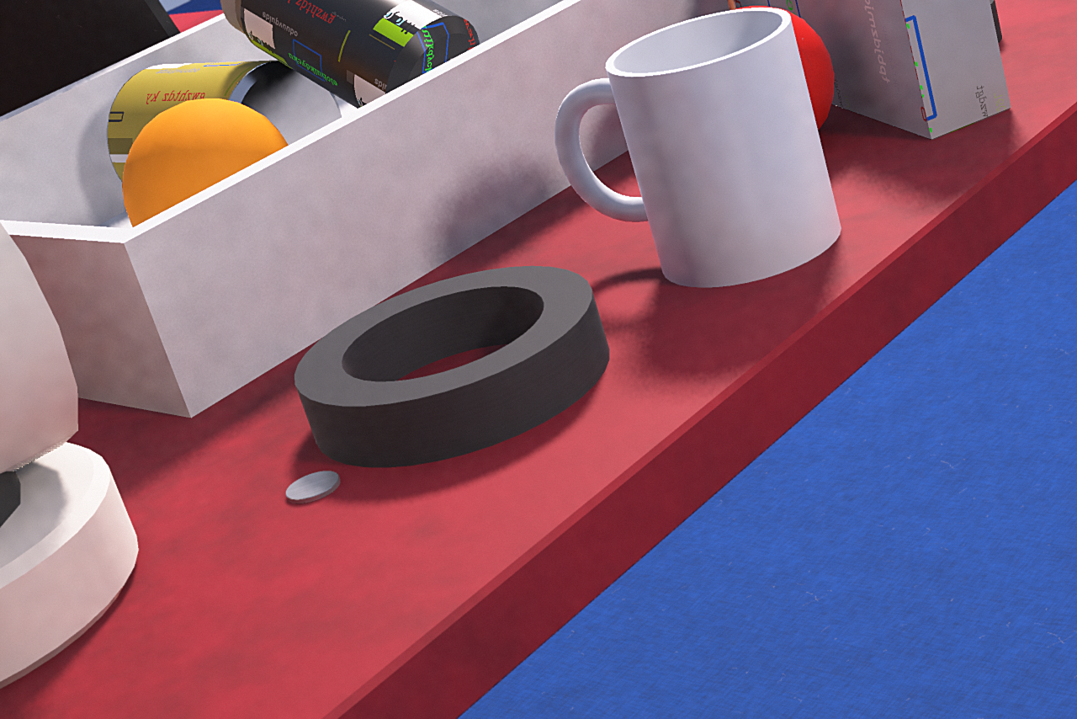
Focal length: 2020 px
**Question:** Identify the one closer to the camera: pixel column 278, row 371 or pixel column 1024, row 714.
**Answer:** Pixel column 278, row 371.

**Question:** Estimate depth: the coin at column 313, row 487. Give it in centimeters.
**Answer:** 68.8 centimetres.

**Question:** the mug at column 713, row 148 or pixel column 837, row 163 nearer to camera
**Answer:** The mug at column 713, row 148.

